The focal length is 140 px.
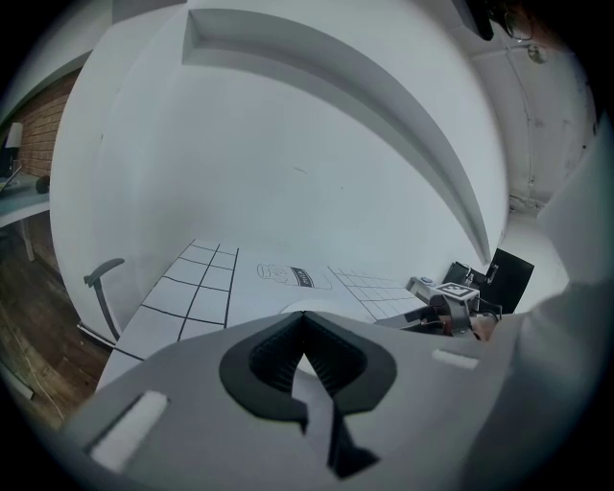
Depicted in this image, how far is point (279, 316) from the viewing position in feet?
0.316

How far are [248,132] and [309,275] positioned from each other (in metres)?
0.453

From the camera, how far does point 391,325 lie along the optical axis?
0.581ft

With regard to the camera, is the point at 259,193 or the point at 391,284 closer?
the point at 259,193

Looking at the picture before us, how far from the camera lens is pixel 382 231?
597mm

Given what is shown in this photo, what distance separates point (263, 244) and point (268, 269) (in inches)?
5.53

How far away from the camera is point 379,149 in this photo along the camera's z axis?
46.9 centimetres

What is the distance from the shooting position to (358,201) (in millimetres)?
518

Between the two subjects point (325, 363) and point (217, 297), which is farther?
point (217, 297)

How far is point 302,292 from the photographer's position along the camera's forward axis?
31.1 centimetres

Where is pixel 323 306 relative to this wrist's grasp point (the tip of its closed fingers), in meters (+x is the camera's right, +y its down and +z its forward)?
(0.029, 0.073, 0.170)

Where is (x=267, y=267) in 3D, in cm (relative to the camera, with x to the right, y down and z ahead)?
(-9.9, 5.9, 36.4)

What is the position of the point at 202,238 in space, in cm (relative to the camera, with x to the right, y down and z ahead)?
(-32.7, -1.9, 40.5)

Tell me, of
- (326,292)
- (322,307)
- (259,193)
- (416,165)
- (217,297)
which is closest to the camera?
(217,297)

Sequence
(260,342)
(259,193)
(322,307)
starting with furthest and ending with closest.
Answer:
(259,193)
(322,307)
(260,342)

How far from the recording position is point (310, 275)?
40.1 centimetres

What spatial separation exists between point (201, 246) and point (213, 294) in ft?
0.649

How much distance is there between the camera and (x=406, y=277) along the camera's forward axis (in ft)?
2.550

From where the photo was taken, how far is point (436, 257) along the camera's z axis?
2.704ft

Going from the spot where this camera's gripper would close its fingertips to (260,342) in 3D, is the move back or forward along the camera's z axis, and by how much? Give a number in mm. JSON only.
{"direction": "back", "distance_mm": 45}

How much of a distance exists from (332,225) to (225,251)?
0.361m

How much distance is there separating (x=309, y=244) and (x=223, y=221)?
29.7 centimetres

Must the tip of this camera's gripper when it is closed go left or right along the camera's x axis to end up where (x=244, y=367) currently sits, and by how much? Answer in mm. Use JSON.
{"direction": "left", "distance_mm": 33}

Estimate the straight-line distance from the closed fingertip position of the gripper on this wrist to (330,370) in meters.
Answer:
0.046

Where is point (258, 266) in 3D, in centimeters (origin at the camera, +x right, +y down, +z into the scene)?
(-12.0, 5.6, 35.5)

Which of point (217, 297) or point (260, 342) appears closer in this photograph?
point (260, 342)

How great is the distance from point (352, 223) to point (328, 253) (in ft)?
0.486
